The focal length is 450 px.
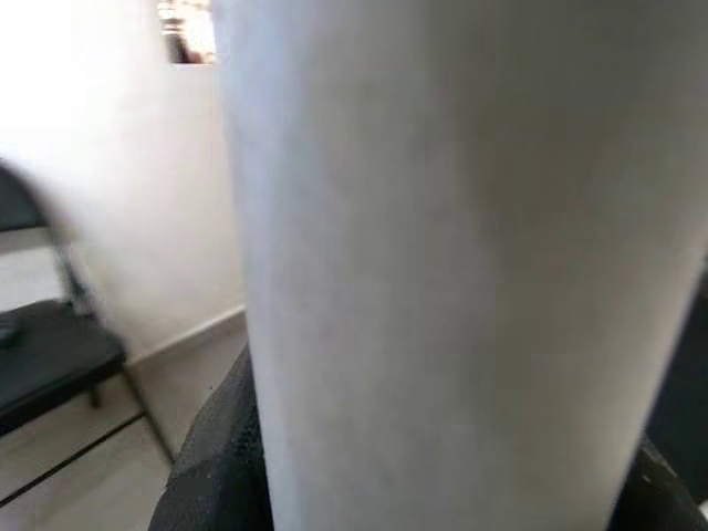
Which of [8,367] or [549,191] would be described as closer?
[549,191]

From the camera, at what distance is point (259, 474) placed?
6.5cm

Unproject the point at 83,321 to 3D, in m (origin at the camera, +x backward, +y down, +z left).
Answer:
(-0.865, 0.119, 0.528)

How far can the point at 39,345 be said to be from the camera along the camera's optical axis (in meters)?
0.82

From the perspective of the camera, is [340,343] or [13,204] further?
[13,204]

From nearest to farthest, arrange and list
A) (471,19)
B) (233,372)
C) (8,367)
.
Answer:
(471,19)
(233,372)
(8,367)

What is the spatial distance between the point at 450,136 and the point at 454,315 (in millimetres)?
20

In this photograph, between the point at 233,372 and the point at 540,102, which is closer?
the point at 540,102

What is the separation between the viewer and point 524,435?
56 millimetres

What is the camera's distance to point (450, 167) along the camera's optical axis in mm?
46

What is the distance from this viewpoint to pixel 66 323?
859mm

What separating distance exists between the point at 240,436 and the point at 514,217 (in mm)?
48

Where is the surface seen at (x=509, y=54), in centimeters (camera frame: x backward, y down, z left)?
(-4.2, -1.9, -1.5)

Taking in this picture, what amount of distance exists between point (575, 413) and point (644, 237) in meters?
0.02

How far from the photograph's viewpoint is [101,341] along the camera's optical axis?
824 mm

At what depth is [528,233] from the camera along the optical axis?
4.7 centimetres

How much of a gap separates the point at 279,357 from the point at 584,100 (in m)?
0.05

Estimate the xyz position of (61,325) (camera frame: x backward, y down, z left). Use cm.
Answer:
(-85.4, 12.6, 56.4)

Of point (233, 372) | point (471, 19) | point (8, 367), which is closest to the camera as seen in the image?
point (471, 19)

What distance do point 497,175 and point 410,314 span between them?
1.8 cm

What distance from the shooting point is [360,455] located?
0.199 feet

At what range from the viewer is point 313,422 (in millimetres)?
60
